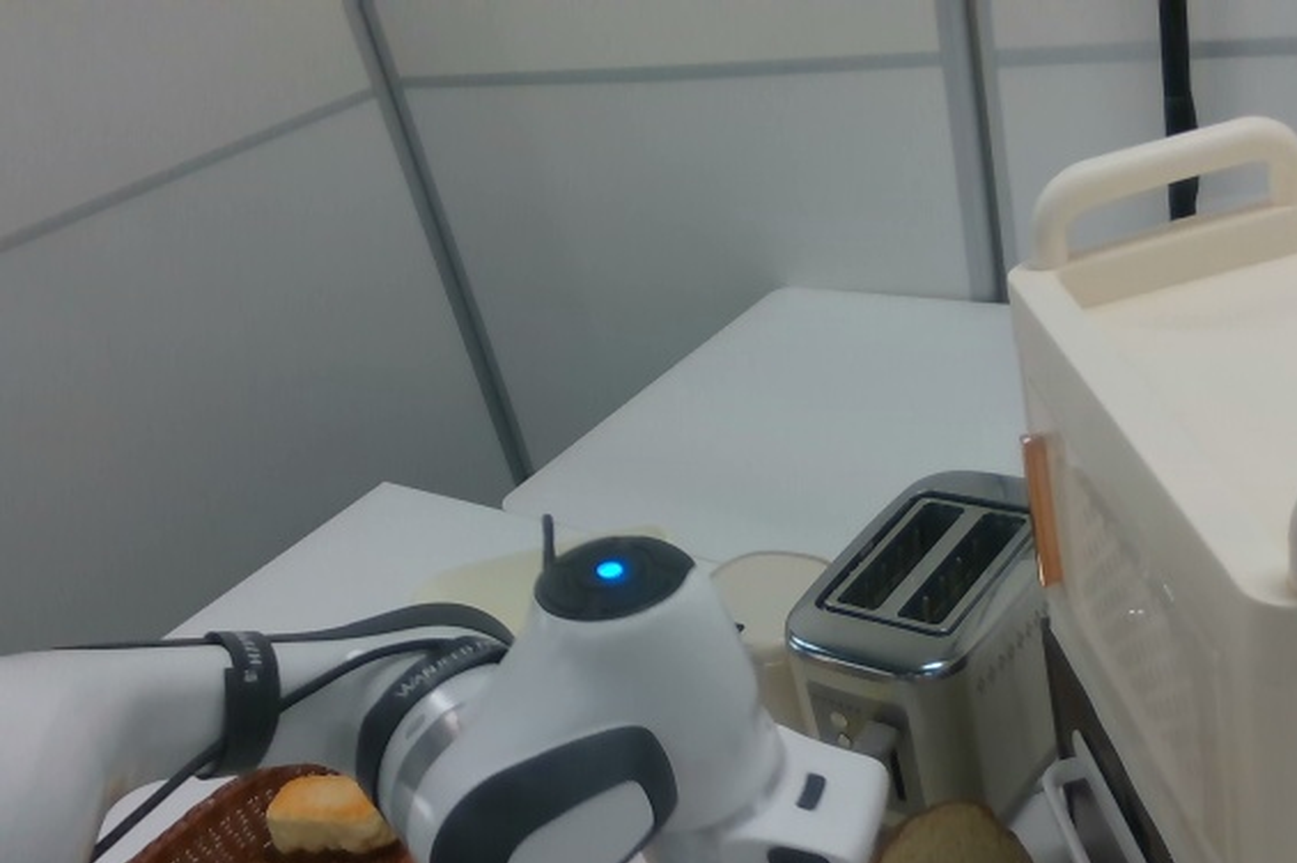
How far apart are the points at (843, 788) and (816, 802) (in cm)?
1.6
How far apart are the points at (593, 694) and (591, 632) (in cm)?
2.7
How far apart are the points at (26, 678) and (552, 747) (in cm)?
20.1
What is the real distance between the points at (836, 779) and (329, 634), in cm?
25.3
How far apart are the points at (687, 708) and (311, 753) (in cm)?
18.7
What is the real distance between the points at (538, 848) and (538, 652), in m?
0.081
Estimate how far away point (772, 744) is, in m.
0.669
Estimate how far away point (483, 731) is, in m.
0.592
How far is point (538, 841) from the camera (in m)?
0.578
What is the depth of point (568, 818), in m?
0.581
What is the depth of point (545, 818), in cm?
57.8
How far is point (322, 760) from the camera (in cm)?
66.5
